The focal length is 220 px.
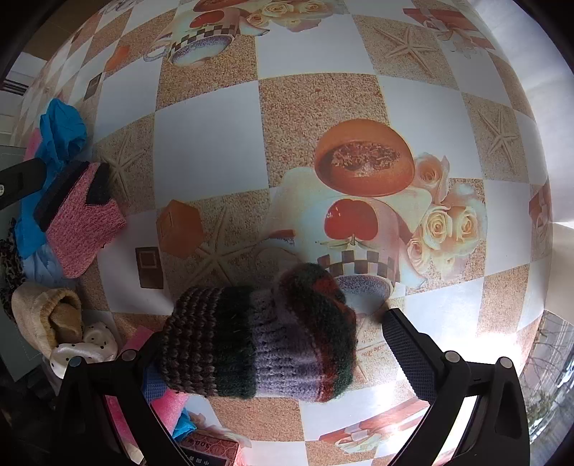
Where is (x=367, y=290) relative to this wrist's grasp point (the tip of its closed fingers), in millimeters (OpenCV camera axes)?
(39, -13, -22)

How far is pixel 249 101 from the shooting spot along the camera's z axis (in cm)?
9.6

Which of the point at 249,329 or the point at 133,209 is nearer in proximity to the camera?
the point at 249,329

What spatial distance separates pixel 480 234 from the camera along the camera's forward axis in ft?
0.324

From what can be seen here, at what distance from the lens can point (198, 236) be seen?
107mm

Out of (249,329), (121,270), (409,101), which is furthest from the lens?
(121,270)

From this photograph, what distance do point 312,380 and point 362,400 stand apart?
0.095m

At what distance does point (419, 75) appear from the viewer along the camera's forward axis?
0.087 m

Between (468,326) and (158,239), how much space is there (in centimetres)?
20.5

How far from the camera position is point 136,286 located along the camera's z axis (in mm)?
113

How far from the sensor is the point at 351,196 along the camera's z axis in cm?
10.1

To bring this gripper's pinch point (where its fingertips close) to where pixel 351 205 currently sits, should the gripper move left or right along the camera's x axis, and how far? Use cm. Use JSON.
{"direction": "right", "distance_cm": 2.8}

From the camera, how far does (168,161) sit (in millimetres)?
102

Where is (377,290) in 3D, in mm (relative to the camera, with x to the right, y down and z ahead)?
(46, 24, 107)

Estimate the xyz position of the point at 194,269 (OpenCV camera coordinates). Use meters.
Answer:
(-0.050, 0.013, 0.109)

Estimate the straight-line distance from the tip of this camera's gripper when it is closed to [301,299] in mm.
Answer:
68

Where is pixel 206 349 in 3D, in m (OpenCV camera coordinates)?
(-0.028, 0.035, 0.065)

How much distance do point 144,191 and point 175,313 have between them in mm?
75

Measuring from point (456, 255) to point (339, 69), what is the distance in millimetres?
123

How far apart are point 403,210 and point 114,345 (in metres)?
0.214

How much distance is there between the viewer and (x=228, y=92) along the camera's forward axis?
9.5 cm

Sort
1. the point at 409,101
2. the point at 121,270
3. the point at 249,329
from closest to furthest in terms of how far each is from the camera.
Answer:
1. the point at 249,329
2. the point at 409,101
3. the point at 121,270

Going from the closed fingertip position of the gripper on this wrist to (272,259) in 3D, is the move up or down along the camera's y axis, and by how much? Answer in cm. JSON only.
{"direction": "up", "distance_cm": 3.0}

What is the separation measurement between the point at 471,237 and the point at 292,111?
0.408ft

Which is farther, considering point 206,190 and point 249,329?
point 206,190

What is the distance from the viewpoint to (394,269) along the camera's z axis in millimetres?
105

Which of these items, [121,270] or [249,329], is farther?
[121,270]
